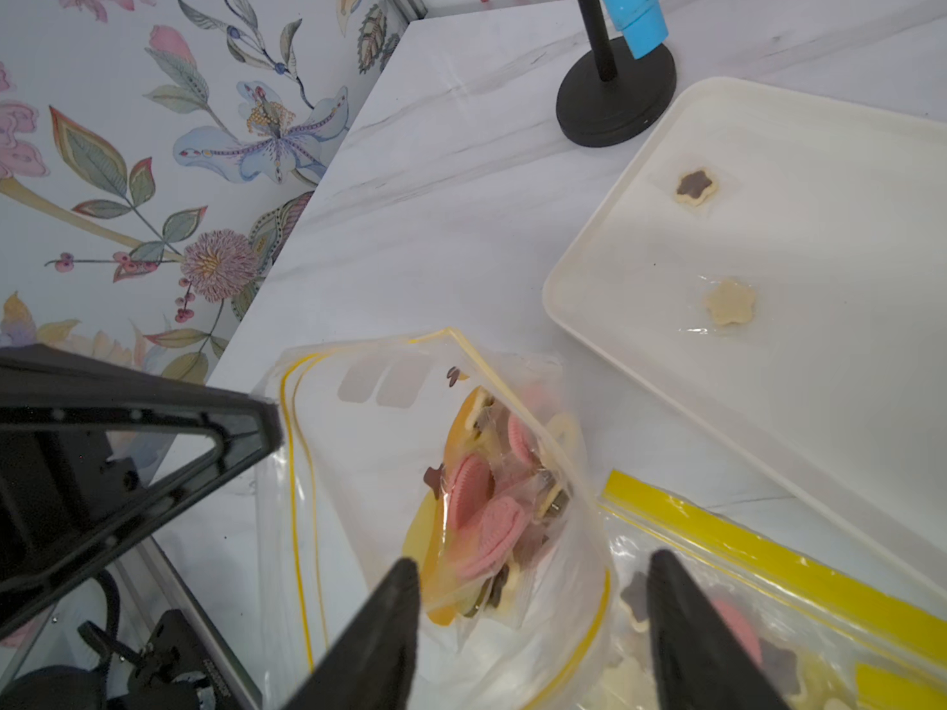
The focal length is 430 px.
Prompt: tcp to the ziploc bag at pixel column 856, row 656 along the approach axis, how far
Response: about 6.6 cm

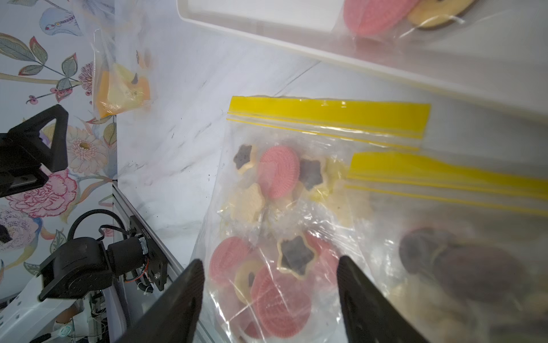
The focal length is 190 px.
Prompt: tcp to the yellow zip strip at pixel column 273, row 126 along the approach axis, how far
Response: about 11.2 cm

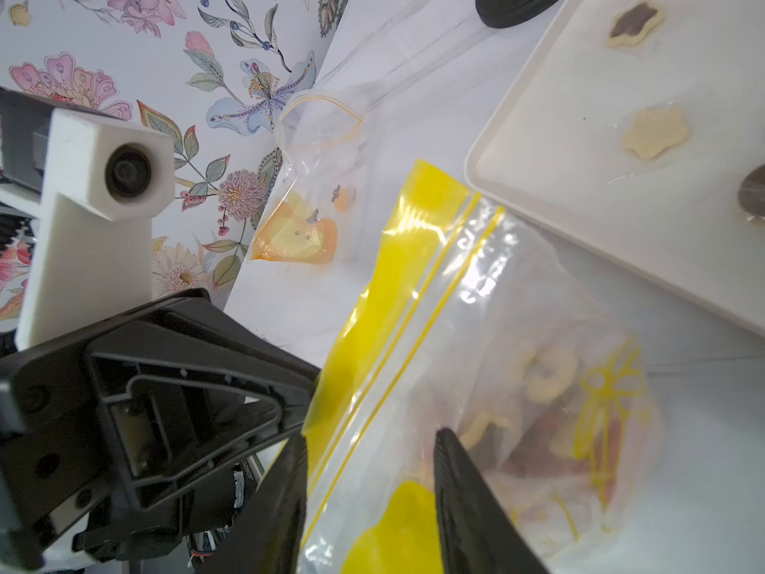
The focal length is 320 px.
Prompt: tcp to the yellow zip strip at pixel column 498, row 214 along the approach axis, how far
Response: about 2.4 cm

